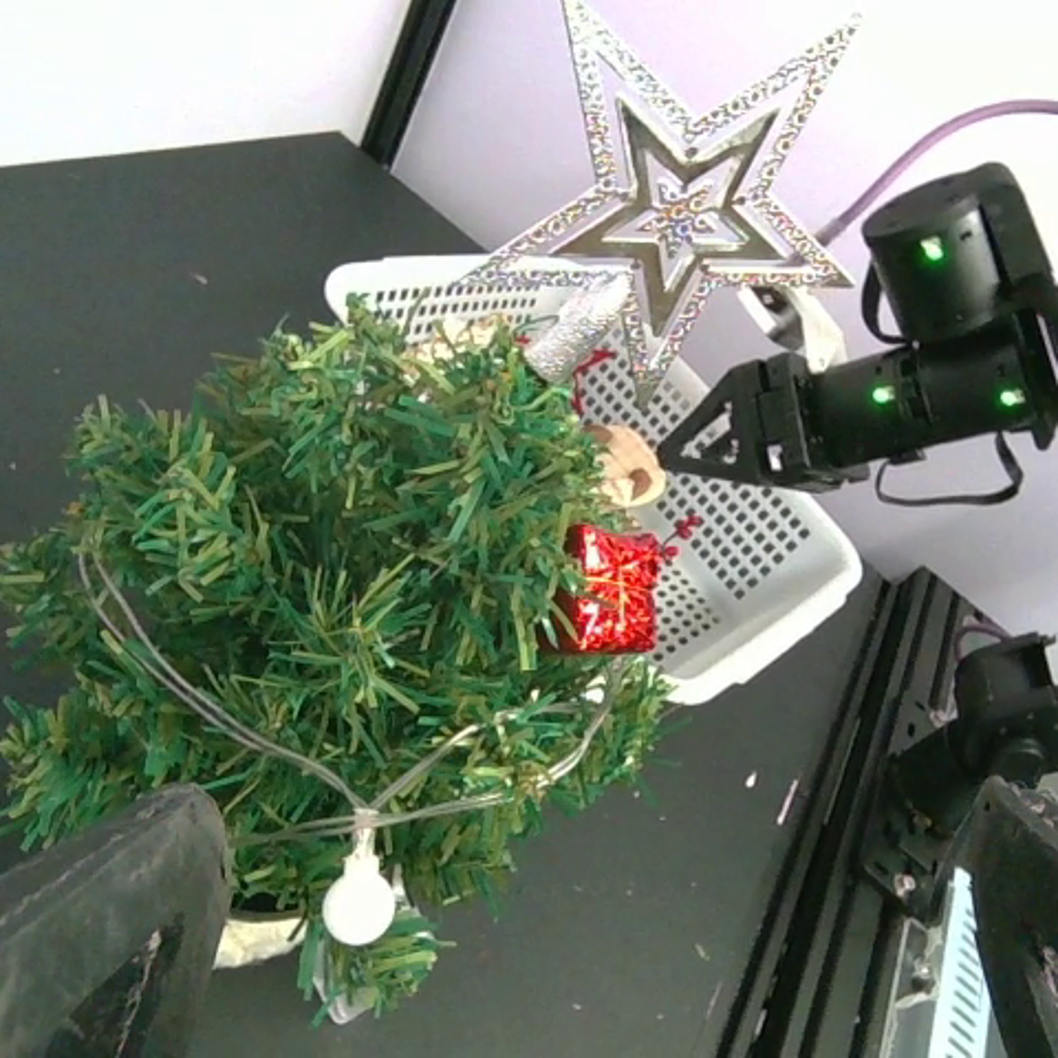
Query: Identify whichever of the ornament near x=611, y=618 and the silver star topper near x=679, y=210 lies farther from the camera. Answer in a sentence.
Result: For the ornament near x=611, y=618 versus the silver star topper near x=679, y=210, the deeper object is the ornament.
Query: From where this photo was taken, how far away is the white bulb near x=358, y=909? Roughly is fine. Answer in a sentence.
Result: The camera is separated from the white bulb near x=358, y=909 by 7 inches.
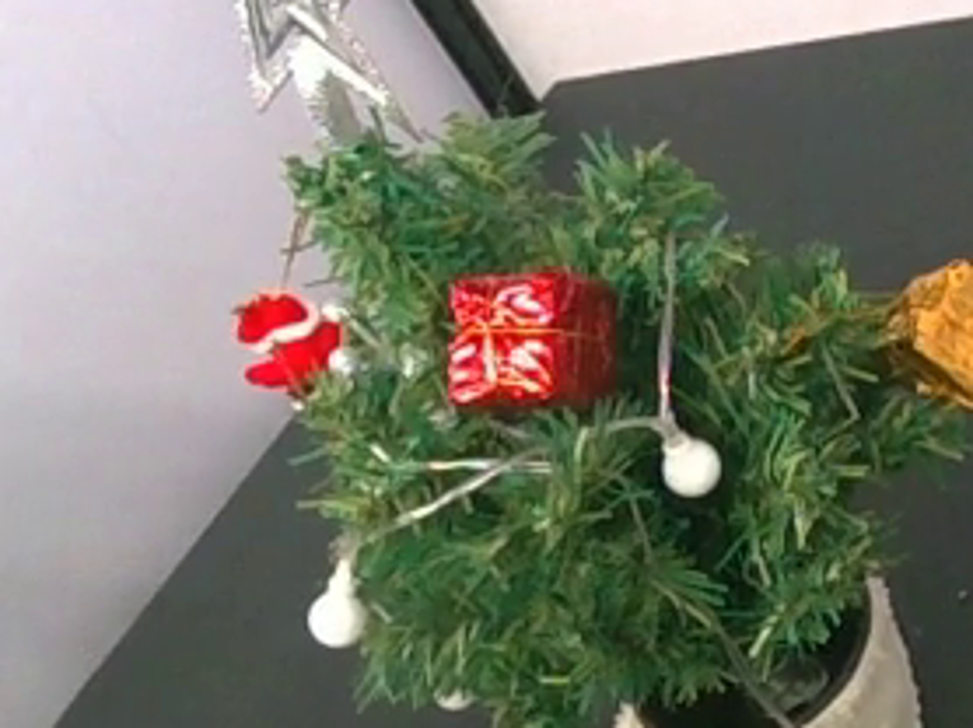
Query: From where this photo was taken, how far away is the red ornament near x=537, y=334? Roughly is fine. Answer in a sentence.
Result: The camera is separated from the red ornament near x=537, y=334 by 13 inches.
